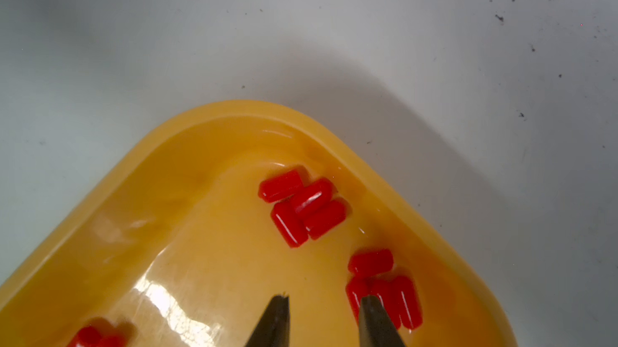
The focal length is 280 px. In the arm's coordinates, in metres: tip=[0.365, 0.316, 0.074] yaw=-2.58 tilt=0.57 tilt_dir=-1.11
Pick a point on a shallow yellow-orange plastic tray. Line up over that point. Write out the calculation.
Shallow yellow-orange plastic tray: at (170, 258)
Going straight down, the gripper lands at: (312, 263)
Gap right in the picture ≈ -0.076 m
Gap up in the picture ≈ 0.003 m
Picture right, in the arm's axes = (cos(yaw), sin(yaw)) = (cos(-2.58), sin(-2.58)) = (-0.846, -0.533)
Picture up, in the arm's axes = (-sin(yaw), cos(yaw)) = (0.533, -0.846)
Move = gap right * picture right + gap up * picture up = -0.076 * (-0.846, -0.533) + 0.003 * (0.533, -0.846) = (0.066, 0.038) m
New position = tip + move = (0.365, 0.316) + (0.066, 0.038) = (0.431, 0.354) m
Length of the move = sqrt(0.066^2 + 0.038^2) = 0.076 m
Already lined up (within 0.02 m)? 0.076 >= 0.02, so no
